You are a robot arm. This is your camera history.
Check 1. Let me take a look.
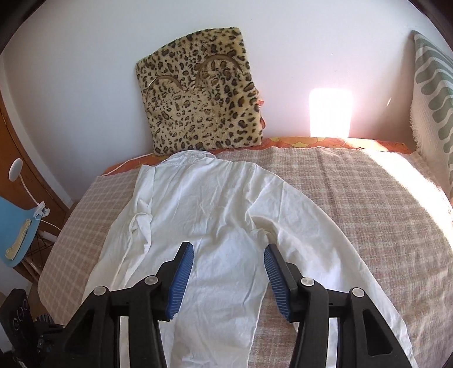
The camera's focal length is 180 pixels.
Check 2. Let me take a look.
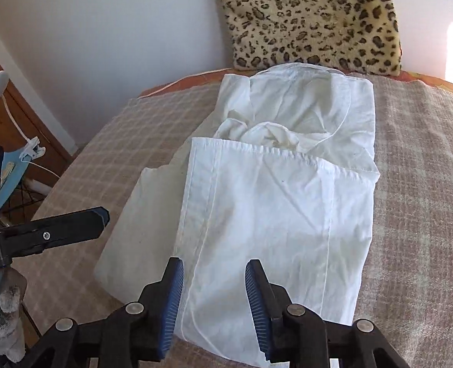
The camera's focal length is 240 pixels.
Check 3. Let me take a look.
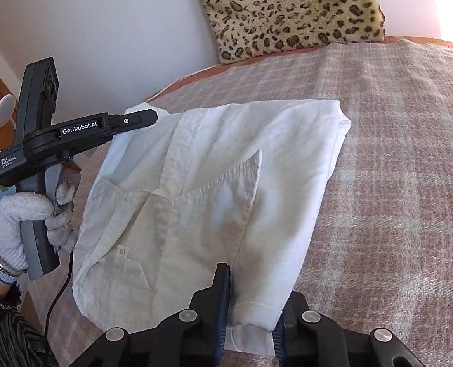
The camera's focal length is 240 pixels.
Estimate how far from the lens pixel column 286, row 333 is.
roughly 65 mm

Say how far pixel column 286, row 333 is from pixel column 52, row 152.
roughly 220 mm

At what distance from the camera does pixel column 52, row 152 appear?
roughly 170 mm

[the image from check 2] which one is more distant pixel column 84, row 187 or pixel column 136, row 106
pixel column 136, row 106

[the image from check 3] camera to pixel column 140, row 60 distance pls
roughly 747 mm

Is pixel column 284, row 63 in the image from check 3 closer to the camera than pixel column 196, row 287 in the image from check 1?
no

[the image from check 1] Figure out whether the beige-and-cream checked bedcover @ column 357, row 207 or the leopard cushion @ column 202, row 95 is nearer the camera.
the beige-and-cream checked bedcover

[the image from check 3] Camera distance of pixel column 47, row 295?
roughly 244 mm

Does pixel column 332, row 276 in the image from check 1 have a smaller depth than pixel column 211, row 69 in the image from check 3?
yes

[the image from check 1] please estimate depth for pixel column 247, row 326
roughly 185 mm

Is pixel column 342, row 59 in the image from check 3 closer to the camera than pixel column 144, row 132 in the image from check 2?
yes

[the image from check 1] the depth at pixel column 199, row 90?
roughly 488 mm

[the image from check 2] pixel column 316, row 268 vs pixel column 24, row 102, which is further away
pixel column 24, row 102

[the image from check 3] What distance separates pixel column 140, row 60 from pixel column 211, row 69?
roughly 372 mm

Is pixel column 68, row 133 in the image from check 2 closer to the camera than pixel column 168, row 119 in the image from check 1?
no

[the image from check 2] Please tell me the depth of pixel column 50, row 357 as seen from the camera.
roughly 39 mm

